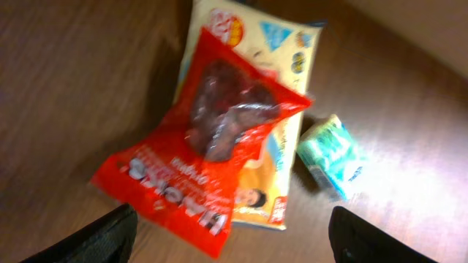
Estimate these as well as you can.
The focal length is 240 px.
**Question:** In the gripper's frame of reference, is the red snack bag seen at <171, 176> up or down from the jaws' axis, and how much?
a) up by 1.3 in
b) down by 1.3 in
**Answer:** b) down by 1.3 in

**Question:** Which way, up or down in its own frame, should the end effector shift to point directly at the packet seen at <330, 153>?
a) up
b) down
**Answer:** b) down

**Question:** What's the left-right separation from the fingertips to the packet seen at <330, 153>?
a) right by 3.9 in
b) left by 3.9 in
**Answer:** a) right by 3.9 in

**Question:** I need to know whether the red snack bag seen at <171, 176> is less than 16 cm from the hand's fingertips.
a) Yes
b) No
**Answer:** a) Yes

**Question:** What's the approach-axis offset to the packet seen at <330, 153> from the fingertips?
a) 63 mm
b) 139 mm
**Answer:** b) 139 mm

